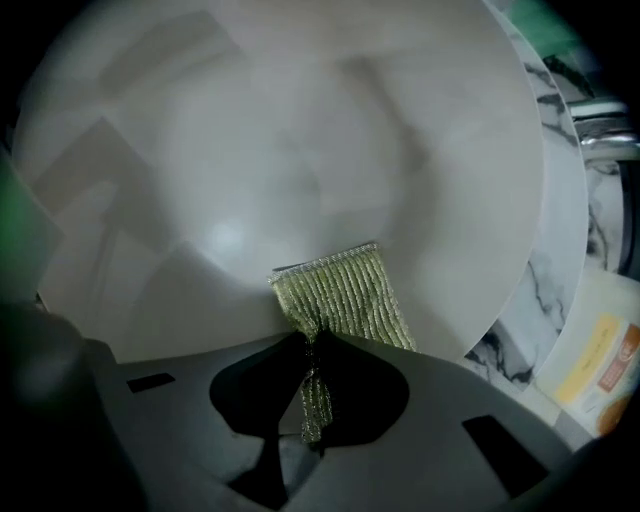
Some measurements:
Prompt: Give the depth of point [340, 248] relative to the camera. Tell me briefly.
Response: Point [340, 248] appears at a camera distance of 11.0 cm.

Prompt: What's the distance from my viewpoint to the green scrubber at pixel [344, 295]? Tell me briefly.
Response: In camera coordinates, the green scrubber at pixel [344, 295] has a depth of 11.1 cm.

Prompt: From this vantage point, how far off is the pan at pixel [250, 150]? Tell me briefly.
Response: Relative to the camera, the pan at pixel [250, 150] sits at a depth of 9.1 cm.

Prompt: What's the z-distance of point [275, 332] from the camera? Tell me briefly.
Response: From the viewpoint of this photo, point [275, 332] is 10.5 cm away.

